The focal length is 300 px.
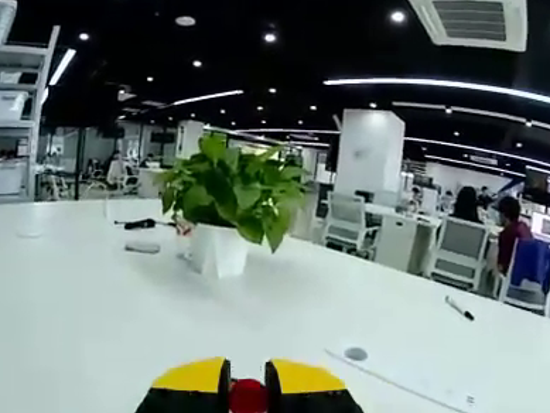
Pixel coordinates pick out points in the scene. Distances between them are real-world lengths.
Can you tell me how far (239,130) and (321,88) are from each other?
70.04 inches

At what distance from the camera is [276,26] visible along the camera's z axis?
10.110 ft

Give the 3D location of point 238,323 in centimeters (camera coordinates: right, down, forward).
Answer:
(-6.1, 20.4, 49.1)

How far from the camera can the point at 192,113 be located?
5.603 m

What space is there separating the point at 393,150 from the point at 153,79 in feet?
15.333

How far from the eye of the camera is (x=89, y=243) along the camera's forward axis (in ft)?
2.497

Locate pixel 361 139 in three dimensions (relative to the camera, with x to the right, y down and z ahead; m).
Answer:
(1.567, -1.212, 5.135)

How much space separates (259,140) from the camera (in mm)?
5662

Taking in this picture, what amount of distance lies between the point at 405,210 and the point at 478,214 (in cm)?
141.7

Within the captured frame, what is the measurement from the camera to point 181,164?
2.206 ft

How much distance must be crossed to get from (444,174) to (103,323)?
644.3 cm

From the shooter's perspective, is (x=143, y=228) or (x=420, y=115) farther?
(x=420, y=115)

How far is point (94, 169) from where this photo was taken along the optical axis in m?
5.448

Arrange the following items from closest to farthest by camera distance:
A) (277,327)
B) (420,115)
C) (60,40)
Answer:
(277,327), (60,40), (420,115)

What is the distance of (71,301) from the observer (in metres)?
0.427

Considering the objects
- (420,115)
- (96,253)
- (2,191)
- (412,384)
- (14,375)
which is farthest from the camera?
(420,115)

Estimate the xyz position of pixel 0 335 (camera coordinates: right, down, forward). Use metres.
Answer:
(-0.397, 0.186, 0.264)

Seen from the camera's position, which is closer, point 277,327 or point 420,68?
point 277,327

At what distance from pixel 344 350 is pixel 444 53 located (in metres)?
3.607

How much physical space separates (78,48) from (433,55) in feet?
16.295

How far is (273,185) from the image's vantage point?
0.643 meters

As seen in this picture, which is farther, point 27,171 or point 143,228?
point 27,171

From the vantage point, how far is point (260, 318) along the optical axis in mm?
522
